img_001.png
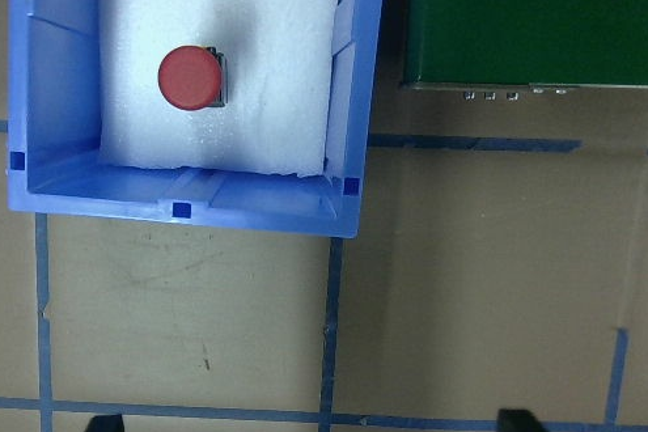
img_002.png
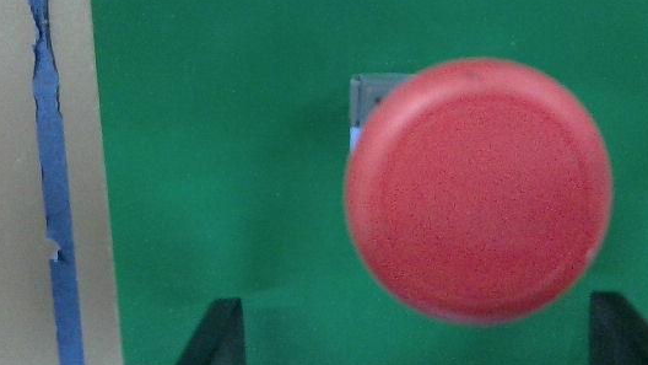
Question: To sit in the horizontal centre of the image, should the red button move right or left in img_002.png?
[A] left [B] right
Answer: [A]

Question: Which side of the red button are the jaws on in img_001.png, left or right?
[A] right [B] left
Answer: [A]

